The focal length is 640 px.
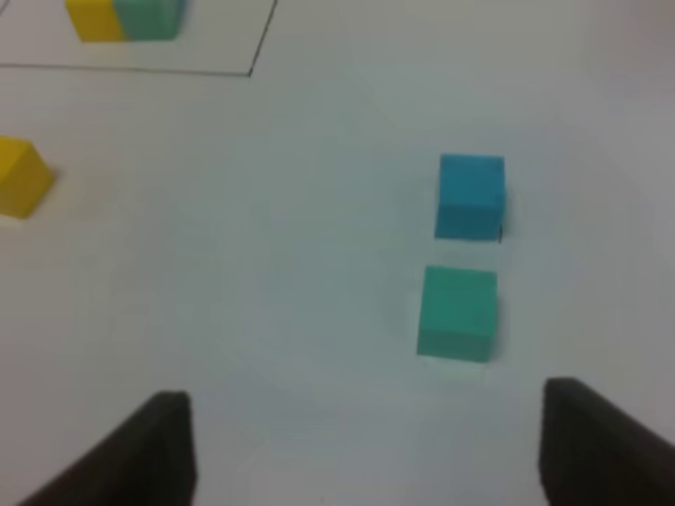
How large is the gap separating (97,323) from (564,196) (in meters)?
0.311

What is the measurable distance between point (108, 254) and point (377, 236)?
17.6 centimetres

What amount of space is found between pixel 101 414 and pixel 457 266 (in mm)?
226

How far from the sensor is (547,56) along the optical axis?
0.518 m

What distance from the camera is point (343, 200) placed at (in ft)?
1.442

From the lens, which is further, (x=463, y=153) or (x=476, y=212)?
(x=463, y=153)

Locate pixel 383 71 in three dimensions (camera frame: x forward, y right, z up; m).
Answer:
(0.515, 0.035, 0.146)

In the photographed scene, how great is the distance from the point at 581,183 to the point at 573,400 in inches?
14.33

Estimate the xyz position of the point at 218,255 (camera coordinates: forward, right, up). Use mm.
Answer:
(417, -79, -1)

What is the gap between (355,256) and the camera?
41.2 cm

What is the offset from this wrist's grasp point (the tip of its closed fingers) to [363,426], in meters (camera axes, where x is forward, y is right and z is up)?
(0.228, 0.010, -0.063)

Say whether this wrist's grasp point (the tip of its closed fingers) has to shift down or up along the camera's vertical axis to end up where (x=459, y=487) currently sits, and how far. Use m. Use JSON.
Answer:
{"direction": "down", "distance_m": 0.089}

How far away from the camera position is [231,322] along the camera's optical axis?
388 mm

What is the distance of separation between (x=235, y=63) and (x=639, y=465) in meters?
0.494

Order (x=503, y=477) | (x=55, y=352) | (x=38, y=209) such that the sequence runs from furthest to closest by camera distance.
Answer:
(x=38, y=209) → (x=55, y=352) → (x=503, y=477)

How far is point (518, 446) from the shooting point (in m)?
0.338

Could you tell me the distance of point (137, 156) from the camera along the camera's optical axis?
471 mm

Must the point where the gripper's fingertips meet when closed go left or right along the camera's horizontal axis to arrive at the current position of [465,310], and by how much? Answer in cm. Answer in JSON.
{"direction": "right", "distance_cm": 6.5}

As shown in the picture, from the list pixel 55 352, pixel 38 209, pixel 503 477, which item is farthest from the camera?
pixel 38 209

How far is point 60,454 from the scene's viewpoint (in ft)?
1.137

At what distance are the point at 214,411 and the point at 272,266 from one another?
100 mm

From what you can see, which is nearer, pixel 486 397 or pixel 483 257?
pixel 486 397

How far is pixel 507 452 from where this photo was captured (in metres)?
0.336

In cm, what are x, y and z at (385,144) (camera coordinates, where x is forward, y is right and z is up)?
(46.8, 3.3, 7.9)

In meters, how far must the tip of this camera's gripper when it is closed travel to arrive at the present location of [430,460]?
0.234

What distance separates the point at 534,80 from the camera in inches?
19.76
